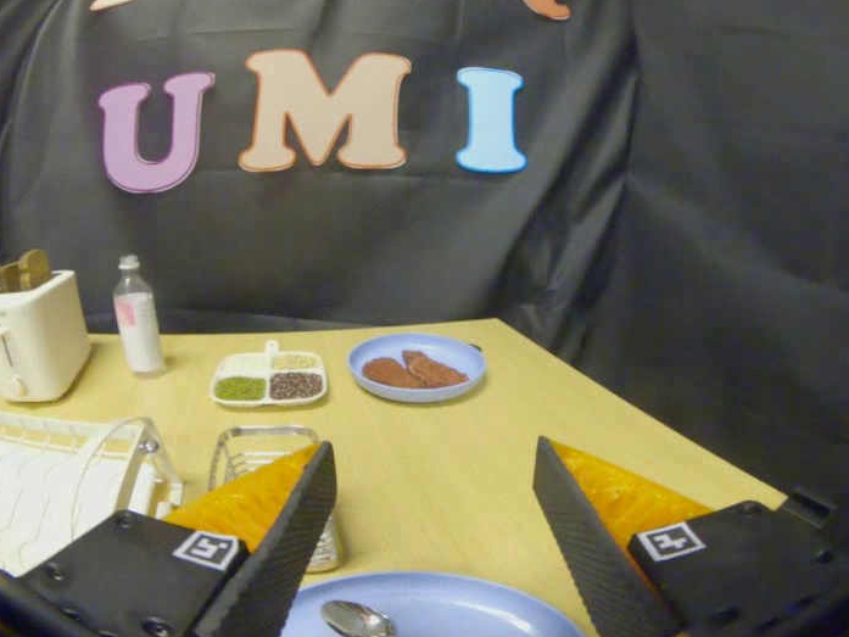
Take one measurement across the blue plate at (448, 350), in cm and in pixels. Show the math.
Real span ≈ 20.8 cm
Edge pixels: (350, 367), (485, 367)
Span in the image = 485 − 350 = 135 px
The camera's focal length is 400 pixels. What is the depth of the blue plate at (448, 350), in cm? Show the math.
Distance from the camera = focal length × real span / span in the image = 400 × 20.8 / 135 = 61.6 cm
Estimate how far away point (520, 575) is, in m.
0.231
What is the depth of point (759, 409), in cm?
65.3
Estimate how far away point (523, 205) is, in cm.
97.2
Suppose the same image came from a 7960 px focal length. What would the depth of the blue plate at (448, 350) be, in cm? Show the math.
Distance from the camera = focal length × real span / span in the image = 7960 × 20.8 / 135 = 1226.4 cm
